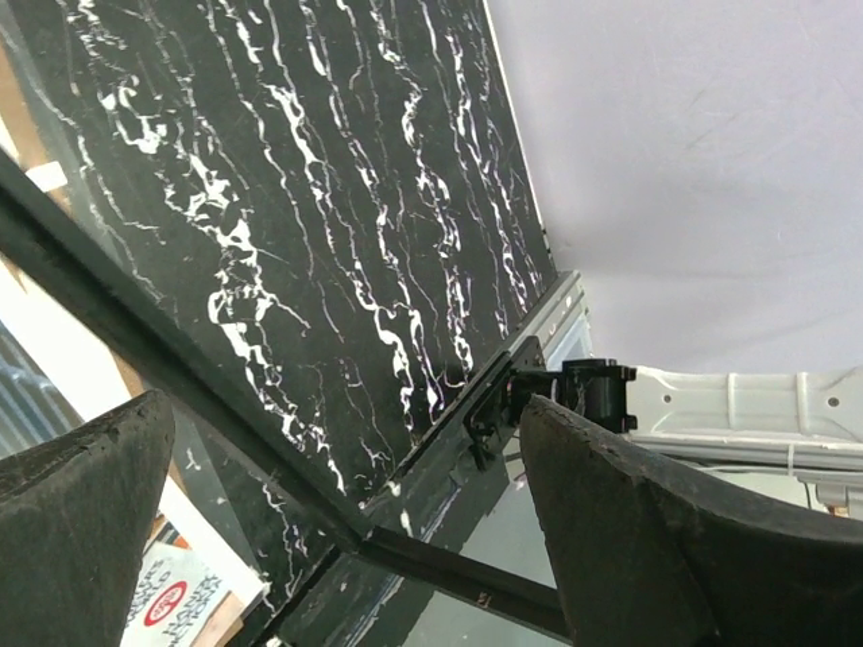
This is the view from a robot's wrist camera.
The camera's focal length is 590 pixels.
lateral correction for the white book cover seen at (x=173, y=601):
10.3 centimeters left.
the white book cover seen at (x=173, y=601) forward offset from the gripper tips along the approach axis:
1.2 centimeters.
